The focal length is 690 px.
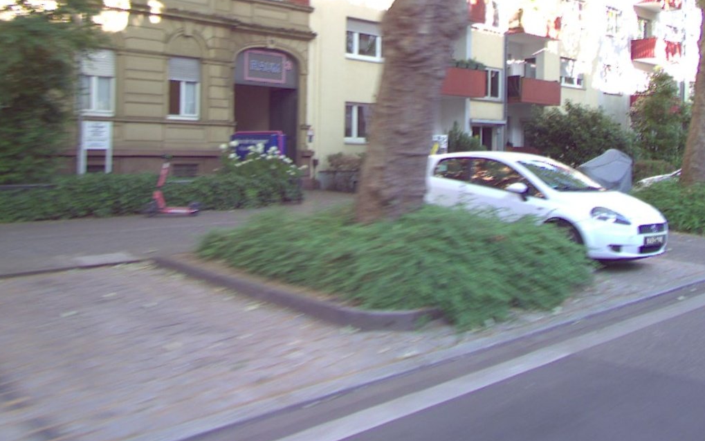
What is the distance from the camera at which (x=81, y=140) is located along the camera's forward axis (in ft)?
48.5

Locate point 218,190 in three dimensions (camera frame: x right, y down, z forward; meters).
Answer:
(-2.94, -0.62, 14.87)

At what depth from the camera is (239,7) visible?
62.5ft

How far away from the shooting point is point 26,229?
433 inches

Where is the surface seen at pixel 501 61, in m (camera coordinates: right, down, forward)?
(6.11, -6.31, 28.21)

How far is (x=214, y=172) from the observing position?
14.9 m

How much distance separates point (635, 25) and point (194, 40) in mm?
26731

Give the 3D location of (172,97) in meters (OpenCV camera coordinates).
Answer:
(-5.70, -3.72, 21.10)

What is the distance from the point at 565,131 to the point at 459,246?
70.6 ft

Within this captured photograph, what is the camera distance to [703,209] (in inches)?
548

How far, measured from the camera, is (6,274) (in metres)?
7.78

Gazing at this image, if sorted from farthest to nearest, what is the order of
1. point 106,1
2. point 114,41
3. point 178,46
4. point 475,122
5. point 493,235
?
1. point 475,122
2. point 178,46
3. point 114,41
4. point 106,1
5. point 493,235

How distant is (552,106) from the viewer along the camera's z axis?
88.8 ft

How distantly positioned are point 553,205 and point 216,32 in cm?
1191

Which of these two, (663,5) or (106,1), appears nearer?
(106,1)

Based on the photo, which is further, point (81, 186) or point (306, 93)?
point (306, 93)

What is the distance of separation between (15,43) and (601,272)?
9205 mm

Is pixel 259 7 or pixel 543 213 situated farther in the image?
pixel 259 7

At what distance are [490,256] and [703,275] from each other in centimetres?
368

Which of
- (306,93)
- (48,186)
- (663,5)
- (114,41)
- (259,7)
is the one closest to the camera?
(48,186)

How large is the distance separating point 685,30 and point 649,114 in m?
10.1

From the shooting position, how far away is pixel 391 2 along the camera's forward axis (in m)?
7.33

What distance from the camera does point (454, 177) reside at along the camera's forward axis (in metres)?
10.7
